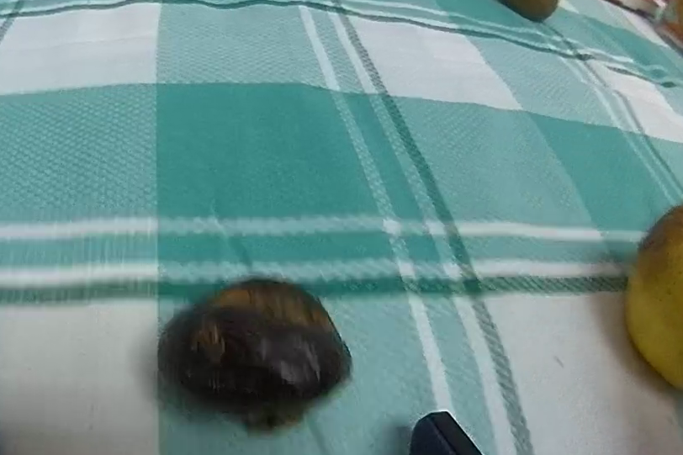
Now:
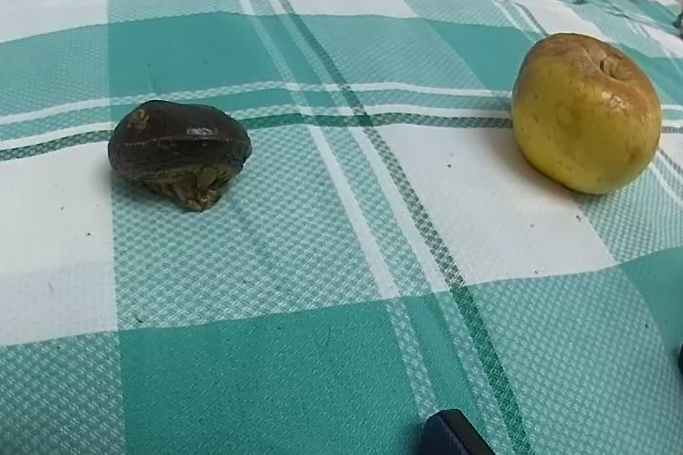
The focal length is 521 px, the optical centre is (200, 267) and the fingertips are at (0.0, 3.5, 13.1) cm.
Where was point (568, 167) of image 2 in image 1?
[680, 374]
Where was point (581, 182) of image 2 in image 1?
out of view
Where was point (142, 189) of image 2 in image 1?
[199, 394]
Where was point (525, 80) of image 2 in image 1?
[658, 264]
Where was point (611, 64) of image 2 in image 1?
out of view
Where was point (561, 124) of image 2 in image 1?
out of view
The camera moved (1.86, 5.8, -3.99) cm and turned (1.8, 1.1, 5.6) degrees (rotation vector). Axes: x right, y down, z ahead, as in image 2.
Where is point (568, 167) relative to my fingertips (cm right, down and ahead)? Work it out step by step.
In image 1: (680, 374)
Lens distortion: too large to triangulate
Estimated depth ≈ 14.9 cm
Right of the camera ≈ 13.1 cm
Down from the camera ≈ -3.6 cm
Offset = (right, down, depth) − fingertips = (13.1, -3.6, 14.9) − (0.0, 3.5, 13.1) = (13.1, -7.1, 1.8) cm
Between the fingers? no
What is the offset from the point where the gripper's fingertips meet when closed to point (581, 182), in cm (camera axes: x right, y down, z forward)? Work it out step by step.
In image 1: out of view, so can't triangulate
Estimated depth ≈ 15.1 cm
Right of the camera ≈ 13.9 cm
Down from the camera ≈ -3.1 cm
Offset = (right, down, depth) − fingertips = (13.9, -3.1, 15.1) − (0.0, 3.5, 13.1) = (13.9, -6.6, 2.0) cm
Between the fingers? no
